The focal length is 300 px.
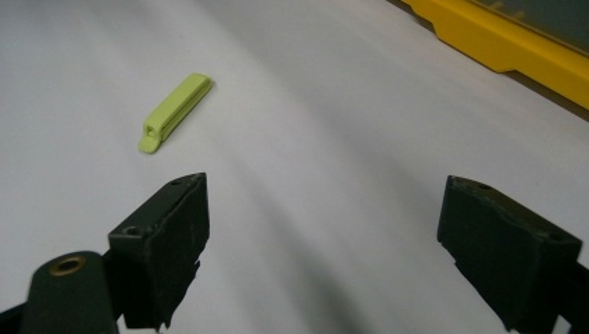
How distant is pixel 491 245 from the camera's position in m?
0.07

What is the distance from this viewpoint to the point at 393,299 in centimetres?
13.0

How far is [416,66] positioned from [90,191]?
0.22 metres

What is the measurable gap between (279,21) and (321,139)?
0.427ft

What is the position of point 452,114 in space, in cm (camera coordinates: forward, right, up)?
(18.2, 9.6, 3.2)

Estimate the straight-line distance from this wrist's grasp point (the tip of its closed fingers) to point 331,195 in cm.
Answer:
5.0

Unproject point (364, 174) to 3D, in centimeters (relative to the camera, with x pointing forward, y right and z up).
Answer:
(16.5, 3.9, -0.4)

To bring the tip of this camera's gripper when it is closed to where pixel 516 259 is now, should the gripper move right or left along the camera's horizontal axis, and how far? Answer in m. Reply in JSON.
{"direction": "right", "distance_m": 0.041}

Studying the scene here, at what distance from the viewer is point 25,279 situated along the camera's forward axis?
0.15m

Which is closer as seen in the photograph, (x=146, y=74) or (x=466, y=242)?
(x=466, y=242)

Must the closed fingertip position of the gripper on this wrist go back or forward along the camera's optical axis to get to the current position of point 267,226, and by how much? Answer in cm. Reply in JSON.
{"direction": "forward", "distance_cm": 4.2}

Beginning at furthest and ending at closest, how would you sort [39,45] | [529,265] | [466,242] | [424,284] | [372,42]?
[39,45] > [372,42] > [424,284] > [466,242] > [529,265]

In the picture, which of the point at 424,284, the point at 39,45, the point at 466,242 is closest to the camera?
the point at 466,242

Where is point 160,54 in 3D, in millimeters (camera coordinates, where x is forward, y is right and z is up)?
(243, -108, 90)

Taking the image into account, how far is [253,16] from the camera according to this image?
26.1 cm

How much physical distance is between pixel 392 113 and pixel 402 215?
0.07 meters

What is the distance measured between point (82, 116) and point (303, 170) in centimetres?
16.5

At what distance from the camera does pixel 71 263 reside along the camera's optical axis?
2.22 inches

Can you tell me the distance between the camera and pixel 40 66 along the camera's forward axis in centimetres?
24.8

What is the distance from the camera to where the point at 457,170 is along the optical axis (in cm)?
16.1

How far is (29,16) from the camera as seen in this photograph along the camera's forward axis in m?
0.29

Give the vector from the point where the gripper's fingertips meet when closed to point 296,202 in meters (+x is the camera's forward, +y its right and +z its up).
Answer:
(0.048, -0.007, -0.012)

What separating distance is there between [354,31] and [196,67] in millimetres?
126

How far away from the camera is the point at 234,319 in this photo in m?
0.13

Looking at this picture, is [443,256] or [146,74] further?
[146,74]

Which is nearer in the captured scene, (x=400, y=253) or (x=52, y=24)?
(x=400, y=253)

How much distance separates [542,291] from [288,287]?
96mm
